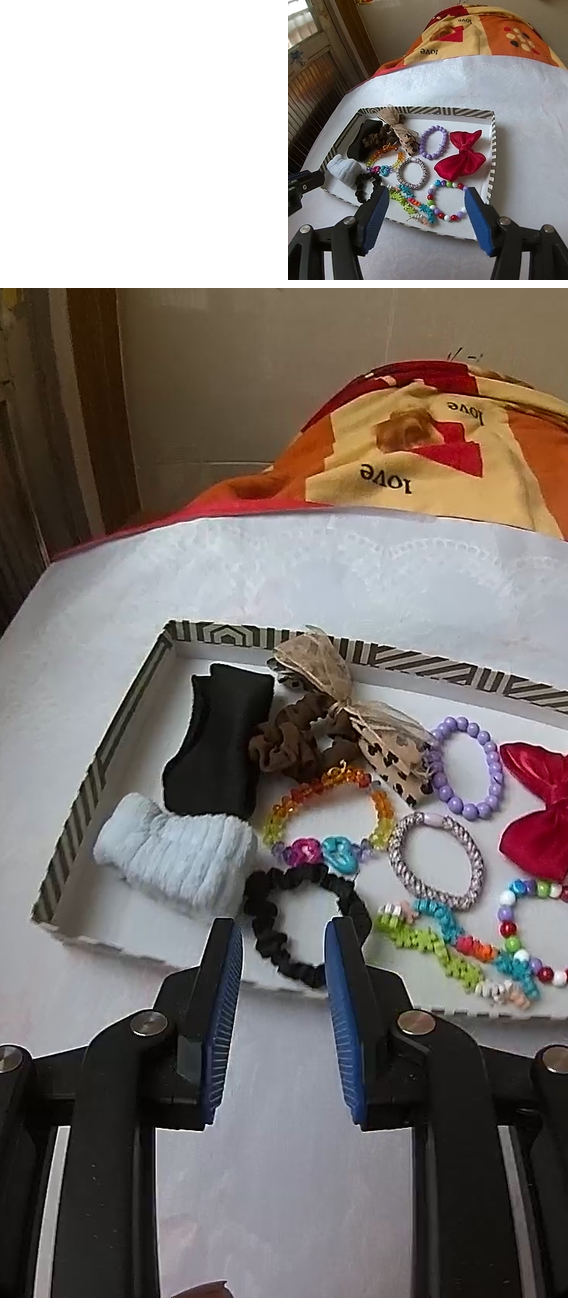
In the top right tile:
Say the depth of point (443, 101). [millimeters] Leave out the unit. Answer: 365
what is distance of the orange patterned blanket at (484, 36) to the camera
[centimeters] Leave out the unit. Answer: 41.6
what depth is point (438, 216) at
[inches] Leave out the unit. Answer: 8.4
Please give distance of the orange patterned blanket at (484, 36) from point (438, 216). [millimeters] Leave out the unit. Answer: 525
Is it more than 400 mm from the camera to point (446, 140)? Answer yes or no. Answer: No.
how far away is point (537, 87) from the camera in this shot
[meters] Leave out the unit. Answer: 0.315
